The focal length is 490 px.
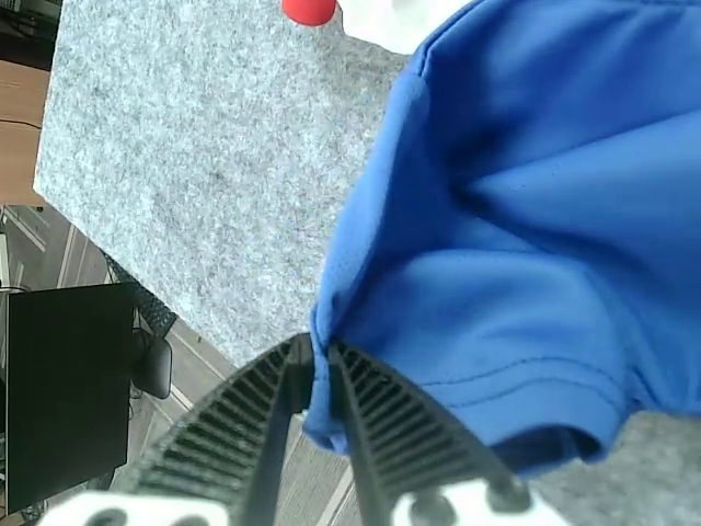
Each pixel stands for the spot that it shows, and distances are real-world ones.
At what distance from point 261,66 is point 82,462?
1442 mm

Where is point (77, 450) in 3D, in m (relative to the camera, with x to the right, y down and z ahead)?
(-0.713, 0.492, 1.303)

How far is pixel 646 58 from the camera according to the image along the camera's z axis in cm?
12.8

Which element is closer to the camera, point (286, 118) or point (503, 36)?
point (503, 36)

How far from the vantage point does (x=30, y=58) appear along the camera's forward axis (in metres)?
1.122

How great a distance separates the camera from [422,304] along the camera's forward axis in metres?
0.144

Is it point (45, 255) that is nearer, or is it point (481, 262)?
point (481, 262)

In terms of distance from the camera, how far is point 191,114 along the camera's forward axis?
0.775 feet

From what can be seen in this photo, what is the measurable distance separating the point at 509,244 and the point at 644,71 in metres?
0.056

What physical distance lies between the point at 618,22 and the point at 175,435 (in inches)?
5.72

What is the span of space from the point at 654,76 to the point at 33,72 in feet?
4.327

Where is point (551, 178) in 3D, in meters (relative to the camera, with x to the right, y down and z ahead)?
(0.054, -0.023, 0.131)

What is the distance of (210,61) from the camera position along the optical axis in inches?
8.90

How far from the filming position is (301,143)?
20.2 centimetres

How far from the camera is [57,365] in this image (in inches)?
47.77

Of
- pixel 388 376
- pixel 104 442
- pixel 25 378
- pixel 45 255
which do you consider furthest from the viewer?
pixel 45 255

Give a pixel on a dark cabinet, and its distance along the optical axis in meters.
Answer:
(66,382), 1.239 meters

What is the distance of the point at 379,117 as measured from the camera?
0.182 m
